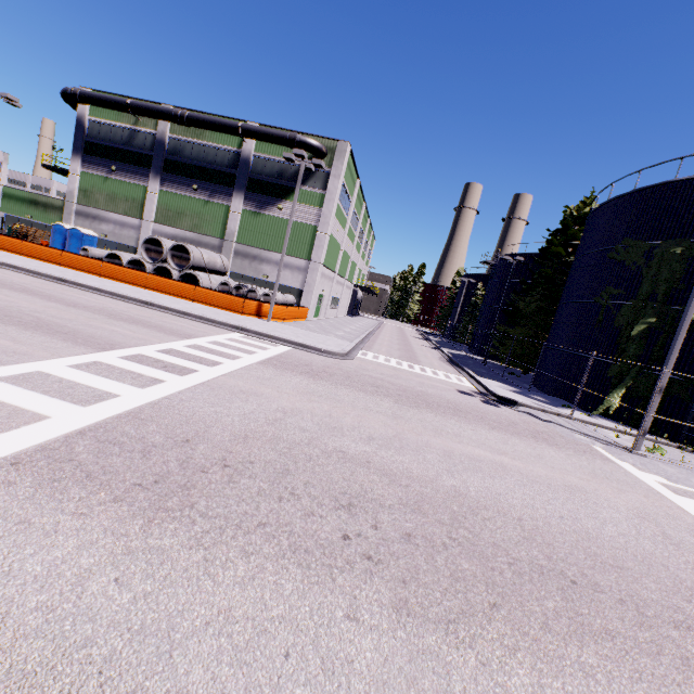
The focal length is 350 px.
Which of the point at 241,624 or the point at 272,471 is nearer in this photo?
the point at 241,624

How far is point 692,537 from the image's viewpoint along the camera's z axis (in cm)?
695

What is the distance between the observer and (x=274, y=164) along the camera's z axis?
2972cm

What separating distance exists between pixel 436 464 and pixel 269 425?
141 inches

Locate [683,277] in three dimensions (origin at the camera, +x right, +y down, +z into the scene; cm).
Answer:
(1551, -322, 1598)

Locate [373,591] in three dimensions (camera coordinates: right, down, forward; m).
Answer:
(0.28, 2.59, 3.67)

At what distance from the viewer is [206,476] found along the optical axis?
4.91 m

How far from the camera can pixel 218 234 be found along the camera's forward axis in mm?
30906

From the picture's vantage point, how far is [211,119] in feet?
92.5

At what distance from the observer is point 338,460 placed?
641 cm

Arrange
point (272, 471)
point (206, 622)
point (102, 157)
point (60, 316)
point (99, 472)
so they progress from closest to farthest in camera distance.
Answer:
point (206, 622)
point (99, 472)
point (272, 471)
point (60, 316)
point (102, 157)

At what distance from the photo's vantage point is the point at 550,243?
1185 inches

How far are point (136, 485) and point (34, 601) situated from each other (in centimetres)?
165

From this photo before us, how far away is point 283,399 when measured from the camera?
8945 millimetres

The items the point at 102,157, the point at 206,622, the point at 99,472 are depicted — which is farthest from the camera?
the point at 102,157

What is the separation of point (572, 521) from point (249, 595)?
596 cm

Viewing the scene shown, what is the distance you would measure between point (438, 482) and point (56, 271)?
2411cm

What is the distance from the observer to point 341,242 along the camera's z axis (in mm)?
36812

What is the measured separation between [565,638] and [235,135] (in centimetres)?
3411

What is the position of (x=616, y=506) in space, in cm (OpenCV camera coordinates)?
(582, 346, 750)

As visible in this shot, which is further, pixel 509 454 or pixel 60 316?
pixel 60 316

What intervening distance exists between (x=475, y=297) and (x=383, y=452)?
2097 inches

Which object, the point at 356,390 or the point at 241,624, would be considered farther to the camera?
the point at 356,390
